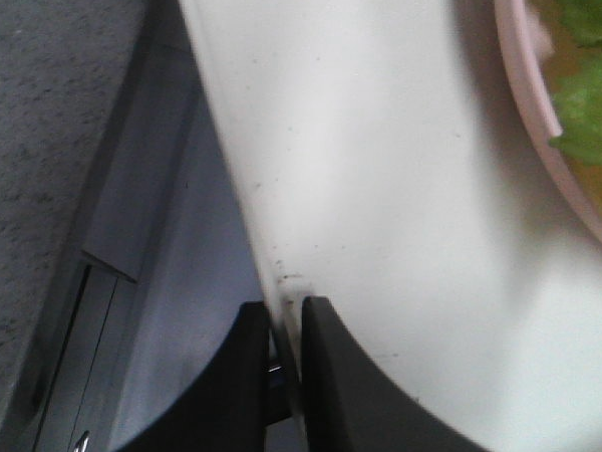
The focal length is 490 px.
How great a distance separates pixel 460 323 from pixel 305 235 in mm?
51

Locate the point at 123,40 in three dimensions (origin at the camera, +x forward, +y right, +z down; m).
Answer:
(0.229, -0.084, -0.087)

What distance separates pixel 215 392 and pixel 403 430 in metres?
0.029

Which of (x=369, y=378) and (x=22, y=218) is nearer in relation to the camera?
(x=369, y=378)

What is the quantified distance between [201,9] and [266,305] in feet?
0.262

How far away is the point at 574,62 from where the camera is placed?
0.135m

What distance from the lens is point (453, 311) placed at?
0.145 metres

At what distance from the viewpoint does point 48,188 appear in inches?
8.09

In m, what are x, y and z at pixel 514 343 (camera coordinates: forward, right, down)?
(0.148, 0.061, 0.034)

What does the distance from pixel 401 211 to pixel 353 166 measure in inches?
0.75

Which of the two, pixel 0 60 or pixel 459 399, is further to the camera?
pixel 0 60

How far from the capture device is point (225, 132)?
0.429 feet

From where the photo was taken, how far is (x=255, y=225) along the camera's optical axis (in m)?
0.134

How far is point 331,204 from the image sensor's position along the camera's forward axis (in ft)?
0.455

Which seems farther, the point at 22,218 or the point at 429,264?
the point at 22,218

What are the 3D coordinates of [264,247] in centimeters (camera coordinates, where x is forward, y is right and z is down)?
(13.5, -1.0, 0.6)

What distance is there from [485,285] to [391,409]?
8.4cm

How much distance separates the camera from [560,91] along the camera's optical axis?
0.423ft

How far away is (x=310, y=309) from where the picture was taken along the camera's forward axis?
108mm

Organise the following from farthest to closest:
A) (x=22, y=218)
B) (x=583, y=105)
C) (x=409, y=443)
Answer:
(x=22, y=218)
(x=583, y=105)
(x=409, y=443)

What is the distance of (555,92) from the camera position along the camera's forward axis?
0.131 metres

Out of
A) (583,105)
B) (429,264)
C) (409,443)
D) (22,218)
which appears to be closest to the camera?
(409,443)

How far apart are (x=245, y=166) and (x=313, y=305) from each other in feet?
0.141
